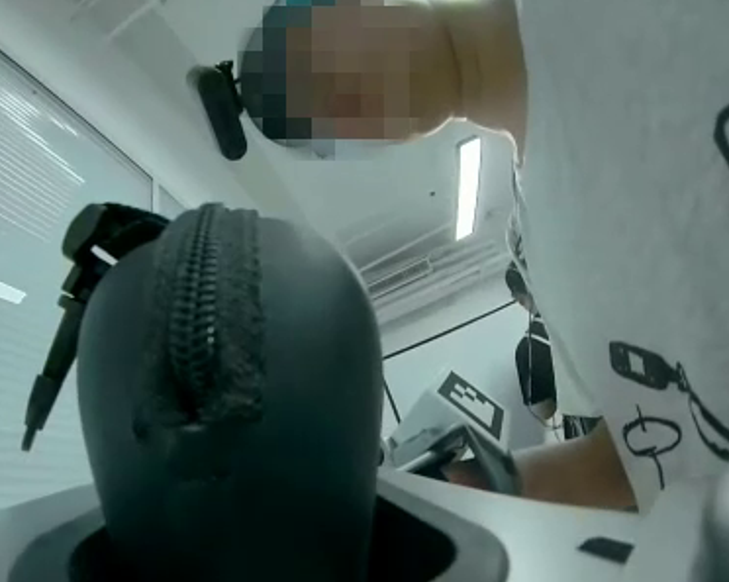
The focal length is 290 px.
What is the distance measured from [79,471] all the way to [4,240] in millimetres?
444

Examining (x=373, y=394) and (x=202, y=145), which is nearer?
(x=373, y=394)

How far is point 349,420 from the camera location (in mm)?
63

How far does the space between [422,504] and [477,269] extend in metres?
3.958

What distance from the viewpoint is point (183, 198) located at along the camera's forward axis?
3.475ft

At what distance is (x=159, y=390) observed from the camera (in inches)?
1.88

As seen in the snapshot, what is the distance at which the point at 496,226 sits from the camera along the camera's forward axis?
365.1cm

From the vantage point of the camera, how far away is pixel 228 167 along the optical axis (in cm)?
195.3

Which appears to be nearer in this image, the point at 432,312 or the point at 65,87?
the point at 65,87

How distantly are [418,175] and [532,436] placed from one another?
2.806 metres

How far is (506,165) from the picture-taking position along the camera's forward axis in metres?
2.895

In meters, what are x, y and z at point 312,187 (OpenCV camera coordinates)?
(-0.402, -0.881, 2.451)

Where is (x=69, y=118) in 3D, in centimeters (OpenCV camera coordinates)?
(-80.6, -56.9, 54.0)

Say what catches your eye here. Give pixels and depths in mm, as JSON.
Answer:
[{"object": "case", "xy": [224, 496], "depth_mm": 47}]

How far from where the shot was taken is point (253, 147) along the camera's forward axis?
6.327 feet

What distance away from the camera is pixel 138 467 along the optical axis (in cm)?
4.4

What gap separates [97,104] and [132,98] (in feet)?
1.290

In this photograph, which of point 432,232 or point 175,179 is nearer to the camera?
point 175,179
